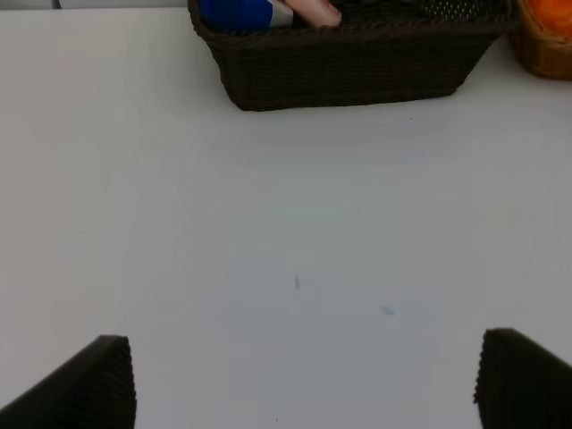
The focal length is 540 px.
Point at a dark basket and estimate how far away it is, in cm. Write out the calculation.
Position in the image: (348, 62)
Opposite edges: (212, 55), (482, 55)
Size in pixels = 482 - 212 = 270 px
True size ~ 24.8 cm
Depth = focal length * true size / size in pixels = 540 * 24.8 / 270 = 49.6 cm
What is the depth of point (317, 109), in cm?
54.0
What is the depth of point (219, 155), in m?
0.50
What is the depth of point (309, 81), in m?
0.51
